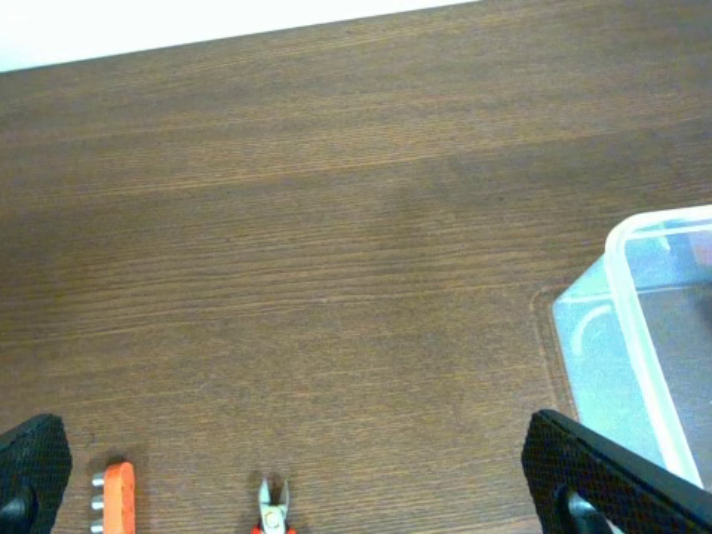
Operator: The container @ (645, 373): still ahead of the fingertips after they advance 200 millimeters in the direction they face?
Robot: no
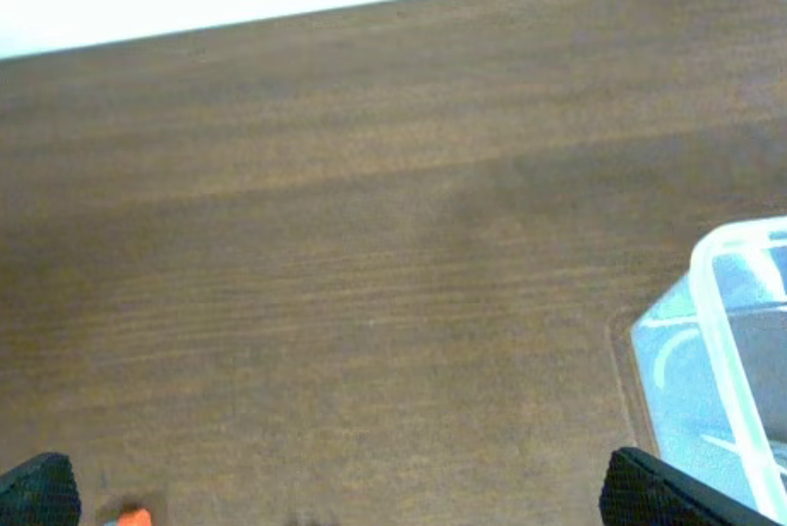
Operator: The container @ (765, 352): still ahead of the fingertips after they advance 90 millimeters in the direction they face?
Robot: yes
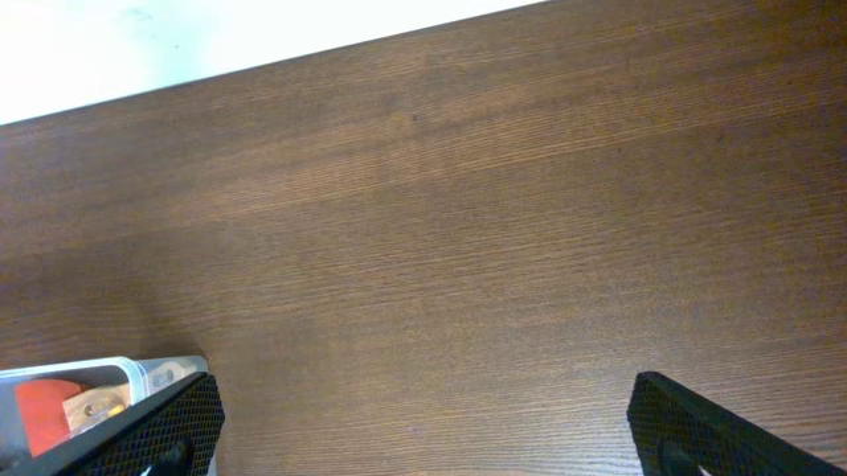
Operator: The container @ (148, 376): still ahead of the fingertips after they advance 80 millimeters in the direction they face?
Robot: yes
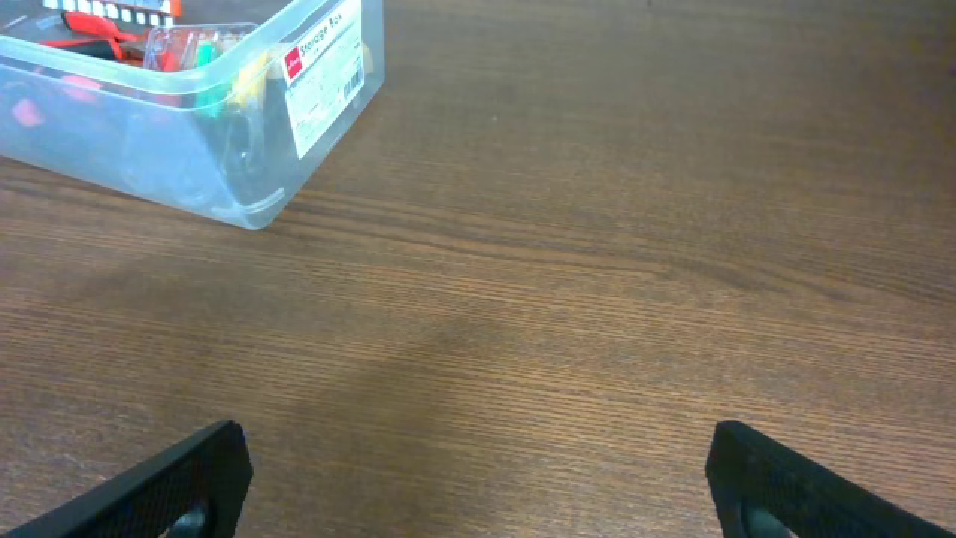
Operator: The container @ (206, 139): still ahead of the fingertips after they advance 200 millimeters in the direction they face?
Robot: no
